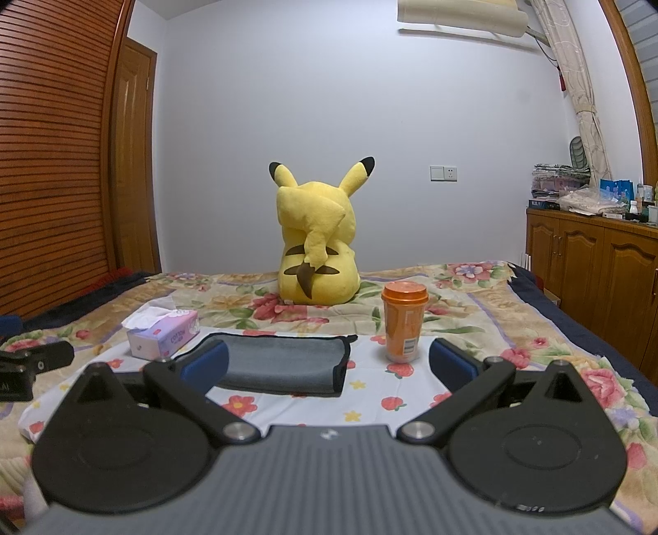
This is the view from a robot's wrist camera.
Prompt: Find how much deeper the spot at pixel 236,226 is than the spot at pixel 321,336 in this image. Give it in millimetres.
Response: 1280 millimetres

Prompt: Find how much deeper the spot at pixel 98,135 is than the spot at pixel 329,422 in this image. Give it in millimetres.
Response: 447 millimetres

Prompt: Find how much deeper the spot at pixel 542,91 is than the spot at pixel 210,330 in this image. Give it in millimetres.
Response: 781 millimetres

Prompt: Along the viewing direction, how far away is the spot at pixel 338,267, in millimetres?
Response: 873 millimetres

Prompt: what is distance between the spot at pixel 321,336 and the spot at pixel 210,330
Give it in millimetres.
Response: 268 millimetres

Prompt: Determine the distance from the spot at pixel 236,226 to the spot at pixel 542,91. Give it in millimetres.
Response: 2350 millimetres

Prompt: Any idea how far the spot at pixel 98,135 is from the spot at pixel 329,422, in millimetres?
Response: 1227 millimetres

